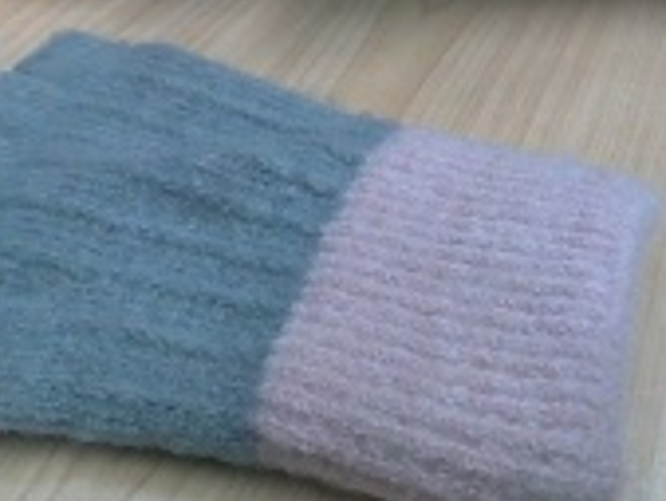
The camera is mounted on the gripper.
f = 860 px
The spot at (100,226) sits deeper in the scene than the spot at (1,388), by 1.1 inches.
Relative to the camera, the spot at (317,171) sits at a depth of 6.6 inches.
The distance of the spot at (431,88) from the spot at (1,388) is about 5.1 inches.
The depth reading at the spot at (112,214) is 6.6 inches.
